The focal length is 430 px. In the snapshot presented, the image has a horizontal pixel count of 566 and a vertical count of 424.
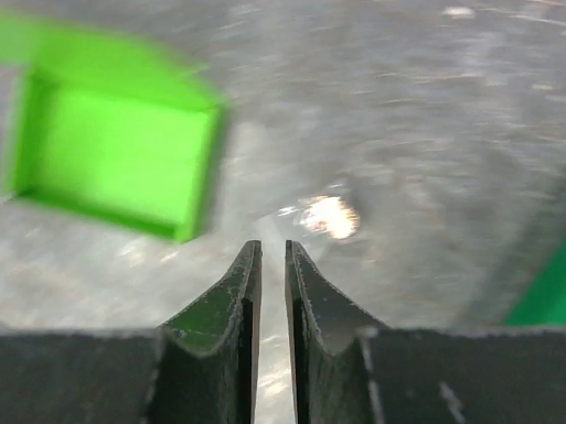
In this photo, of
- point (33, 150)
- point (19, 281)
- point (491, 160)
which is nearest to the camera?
point (491, 160)

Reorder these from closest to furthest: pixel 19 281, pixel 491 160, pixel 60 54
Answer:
pixel 60 54 → pixel 491 160 → pixel 19 281

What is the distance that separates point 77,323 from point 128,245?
0.070 metres

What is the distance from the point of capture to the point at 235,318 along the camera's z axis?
0.084 meters

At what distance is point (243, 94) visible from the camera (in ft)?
0.881

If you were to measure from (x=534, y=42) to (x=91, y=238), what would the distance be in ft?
0.993

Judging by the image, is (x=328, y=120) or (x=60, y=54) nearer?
(x=60, y=54)

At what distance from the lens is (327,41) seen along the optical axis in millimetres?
258

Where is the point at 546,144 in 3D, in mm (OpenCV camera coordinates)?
(153, -39, 248)

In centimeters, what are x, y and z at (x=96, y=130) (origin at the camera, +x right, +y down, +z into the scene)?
(-12.4, -5.4, 28.2)

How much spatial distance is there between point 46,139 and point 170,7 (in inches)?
4.79

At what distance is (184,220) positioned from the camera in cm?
25.8

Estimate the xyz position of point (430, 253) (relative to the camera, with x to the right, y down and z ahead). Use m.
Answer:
(0.090, 0.025, 0.264)

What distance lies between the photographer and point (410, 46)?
252mm

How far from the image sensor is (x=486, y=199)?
25.6 cm

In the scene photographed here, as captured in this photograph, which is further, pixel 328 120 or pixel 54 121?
pixel 54 121

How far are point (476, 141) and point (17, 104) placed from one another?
30.1 centimetres

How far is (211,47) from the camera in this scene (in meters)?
0.268

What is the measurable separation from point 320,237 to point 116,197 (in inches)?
5.41

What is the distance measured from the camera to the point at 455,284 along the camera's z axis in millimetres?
264

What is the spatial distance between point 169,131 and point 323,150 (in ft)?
0.328

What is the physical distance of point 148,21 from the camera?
0.271 meters

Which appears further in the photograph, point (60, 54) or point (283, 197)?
point (283, 197)
